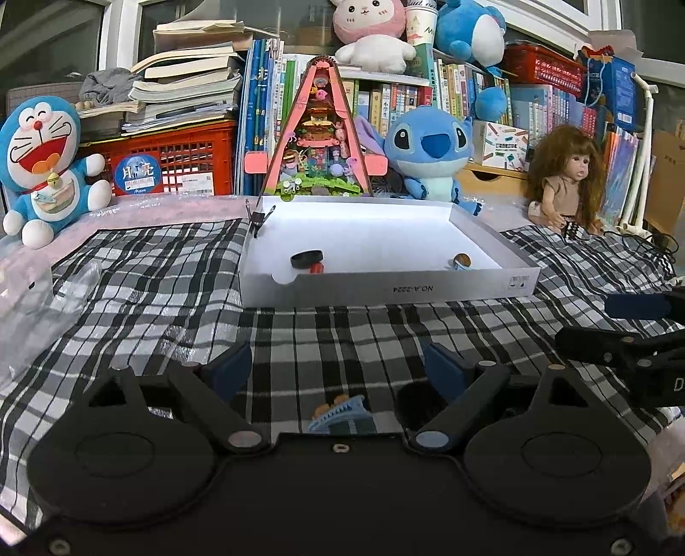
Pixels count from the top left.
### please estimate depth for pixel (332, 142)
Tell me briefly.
The camera sees pixel (332, 142) at a depth of 17.9 inches.

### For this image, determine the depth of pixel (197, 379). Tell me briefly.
In camera coordinates, pixel (197, 379) has a depth of 3.2 inches.

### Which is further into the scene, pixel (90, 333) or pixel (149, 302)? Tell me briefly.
From the camera's viewpoint, the farther of pixel (90, 333) and pixel (149, 302) is pixel (149, 302).

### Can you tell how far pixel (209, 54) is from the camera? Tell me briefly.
Pixel (209, 54) appears at a camera distance of 15.9 inches.

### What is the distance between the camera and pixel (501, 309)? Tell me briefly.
The z-distance from the camera to pixel (501, 309) is 11.0 inches.

